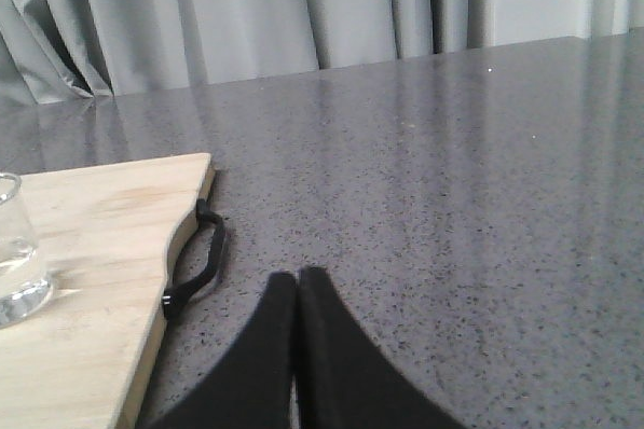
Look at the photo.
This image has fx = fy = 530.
Looking through the camera, the black handle is about 10.5 inches away.
From the hand's current position, the black handle is to the left.
